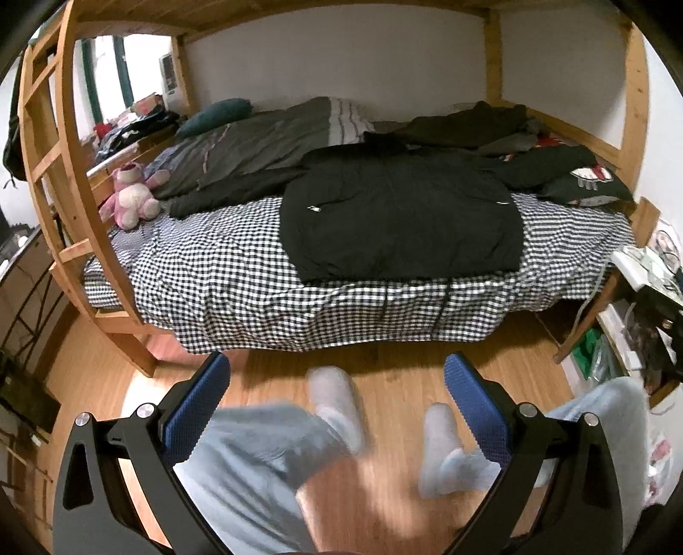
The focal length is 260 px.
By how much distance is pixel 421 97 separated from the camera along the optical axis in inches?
50.33

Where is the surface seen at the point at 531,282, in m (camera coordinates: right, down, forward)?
(0.453, -0.002, 0.501)

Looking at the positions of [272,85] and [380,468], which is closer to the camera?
[380,468]

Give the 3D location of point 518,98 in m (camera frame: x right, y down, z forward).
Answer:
(1.038, -1.067, 0.968)

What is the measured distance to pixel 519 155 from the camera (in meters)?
0.714

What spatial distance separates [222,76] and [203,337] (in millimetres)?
1590

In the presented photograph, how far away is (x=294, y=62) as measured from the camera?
44.98 inches

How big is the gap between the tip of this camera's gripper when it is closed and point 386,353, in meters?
0.787

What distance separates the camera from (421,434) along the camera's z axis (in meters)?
0.660

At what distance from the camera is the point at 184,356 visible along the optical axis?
3.087 feet

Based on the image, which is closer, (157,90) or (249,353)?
(249,353)

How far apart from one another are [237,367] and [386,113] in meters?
1.582

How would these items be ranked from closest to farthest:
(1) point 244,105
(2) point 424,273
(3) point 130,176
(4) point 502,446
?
(4) point 502,446 < (2) point 424,273 < (3) point 130,176 < (1) point 244,105

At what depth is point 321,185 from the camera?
2.094 ft

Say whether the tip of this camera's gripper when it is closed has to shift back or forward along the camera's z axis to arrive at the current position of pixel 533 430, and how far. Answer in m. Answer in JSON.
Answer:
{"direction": "back", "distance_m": 0.073}

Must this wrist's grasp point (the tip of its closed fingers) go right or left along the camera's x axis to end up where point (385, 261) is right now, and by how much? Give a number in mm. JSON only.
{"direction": "right", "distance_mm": 90}

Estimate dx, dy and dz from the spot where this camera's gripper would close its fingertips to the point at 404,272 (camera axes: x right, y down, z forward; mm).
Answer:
(127, -56, 367)

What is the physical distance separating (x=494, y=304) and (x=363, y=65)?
4.876 ft

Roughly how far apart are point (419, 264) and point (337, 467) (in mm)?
592

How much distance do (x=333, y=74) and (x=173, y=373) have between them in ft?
5.748

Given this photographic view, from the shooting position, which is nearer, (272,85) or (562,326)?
(562,326)

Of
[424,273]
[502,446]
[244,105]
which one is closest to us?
[502,446]

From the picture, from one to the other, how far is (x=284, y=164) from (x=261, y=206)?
24.7cm

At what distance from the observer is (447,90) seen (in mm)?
1224

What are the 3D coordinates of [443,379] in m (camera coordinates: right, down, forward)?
(0.342, 0.312, 0.774)

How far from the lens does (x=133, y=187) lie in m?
0.736

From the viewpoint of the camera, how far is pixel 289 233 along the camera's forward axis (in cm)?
54.2
